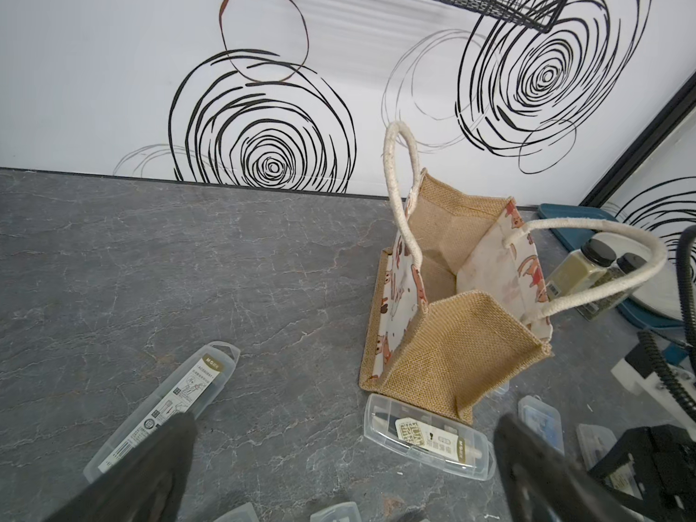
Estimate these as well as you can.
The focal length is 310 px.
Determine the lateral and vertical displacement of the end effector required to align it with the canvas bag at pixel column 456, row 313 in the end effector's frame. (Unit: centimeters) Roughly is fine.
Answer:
10 to the right, 9 down
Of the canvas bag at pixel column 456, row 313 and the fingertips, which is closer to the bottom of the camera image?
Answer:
the fingertips
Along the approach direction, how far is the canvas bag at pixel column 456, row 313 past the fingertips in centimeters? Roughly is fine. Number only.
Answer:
17
